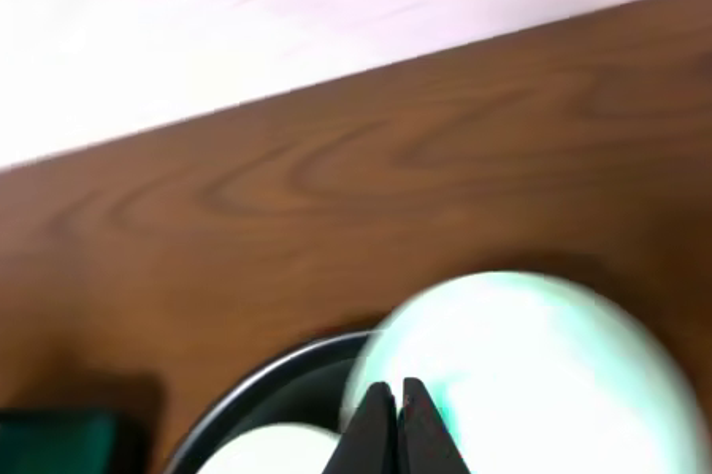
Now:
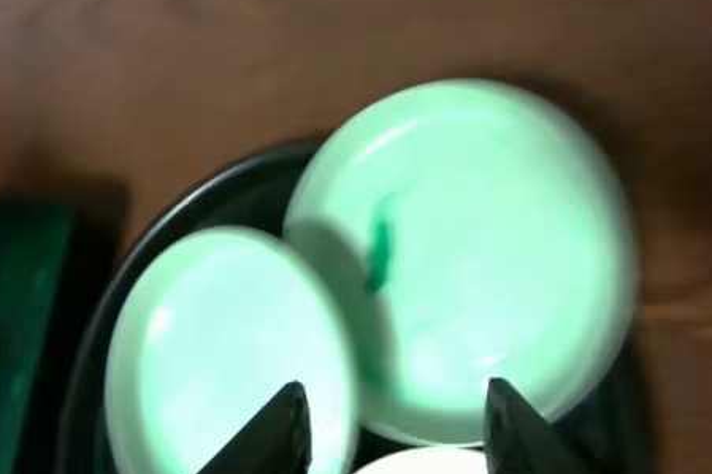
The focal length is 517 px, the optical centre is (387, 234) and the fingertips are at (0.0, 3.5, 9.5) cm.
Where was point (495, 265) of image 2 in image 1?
[566, 443]
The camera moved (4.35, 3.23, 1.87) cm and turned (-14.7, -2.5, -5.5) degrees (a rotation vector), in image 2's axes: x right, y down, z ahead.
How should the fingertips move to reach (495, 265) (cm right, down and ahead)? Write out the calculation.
Same point in image 1: (566, 443)
Lens distortion: small
Without the rotation = (566, 443) rotated by (14.7, 2.5, 5.5) degrees = (565, 318)
Disparity in x = 565 − 495 = 70 px
Pixels from centre = 565 − 387 = 178 px
Depth = (focal length × move right − pixels from centre × move ahead) / disparity = (517 × 4.35 − 178 × 1.87) / 70 = (2248.95 − 332.86) / 70 = 1916.09 / 70 = 27.4 cm
Right of the camera = (x − centre x) × depth / focal length = (495 − 387) × 27.4 / 517 = 5.7 cm
Down from the camera = (y − centre y) × depth / focal length = (265 − 234) × 27.4 / 517 = 1.6 cm
Offset = (right, down, depth) − fingertips = (5.7, 1.6, 27.4) − (0.0, 3.5, 9.5) = (5.7, -1.9, 17.9) cm
Would closing now pinch that exact spot? no
